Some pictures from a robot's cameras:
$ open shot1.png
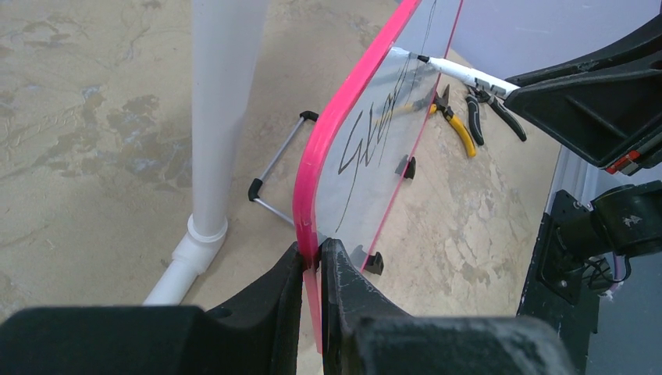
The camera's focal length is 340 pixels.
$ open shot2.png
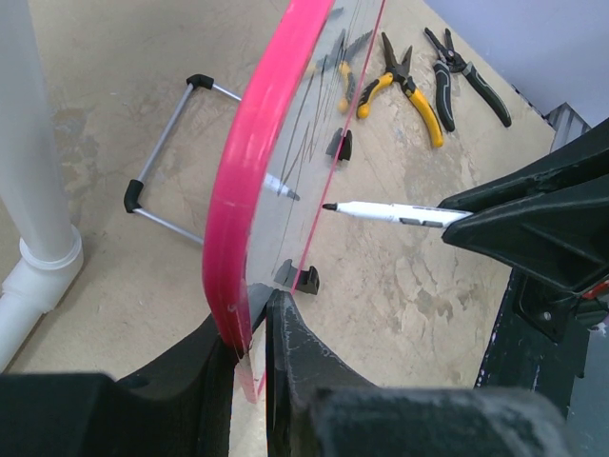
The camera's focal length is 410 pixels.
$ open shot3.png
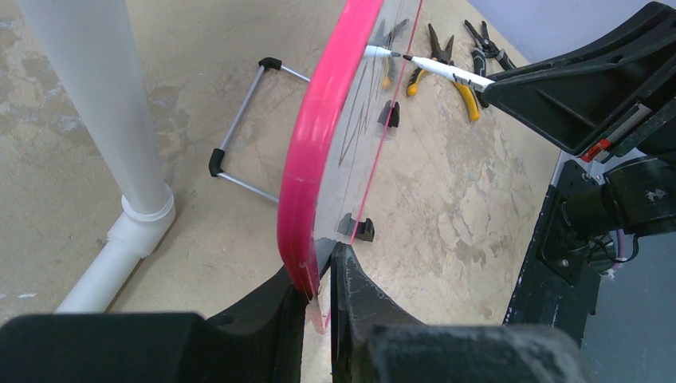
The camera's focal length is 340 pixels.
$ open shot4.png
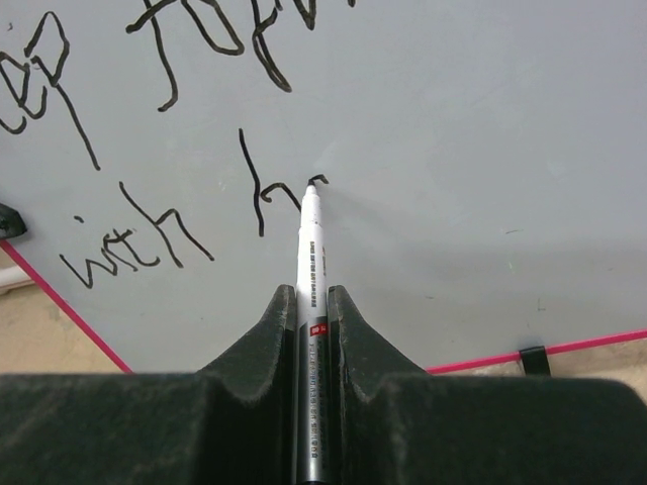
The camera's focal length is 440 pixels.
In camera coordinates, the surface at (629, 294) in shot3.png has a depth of 0.498 metres.
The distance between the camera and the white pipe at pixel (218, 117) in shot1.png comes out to 0.165 metres.
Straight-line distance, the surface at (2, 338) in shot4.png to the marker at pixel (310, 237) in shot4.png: 0.497 metres.
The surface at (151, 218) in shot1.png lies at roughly 0.325 metres from the camera.
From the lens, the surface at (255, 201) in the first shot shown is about 0.372 metres away.
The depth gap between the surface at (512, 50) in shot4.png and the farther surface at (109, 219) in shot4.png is 0.068 metres.
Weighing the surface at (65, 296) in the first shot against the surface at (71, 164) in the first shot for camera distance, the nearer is the surface at (65, 296) in the first shot.
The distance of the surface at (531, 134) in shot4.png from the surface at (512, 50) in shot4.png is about 0.034 metres.
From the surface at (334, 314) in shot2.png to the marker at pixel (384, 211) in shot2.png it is 0.185 metres.
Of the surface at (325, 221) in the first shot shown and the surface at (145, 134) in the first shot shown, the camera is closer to the surface at (325, 221) in the first shot shown.
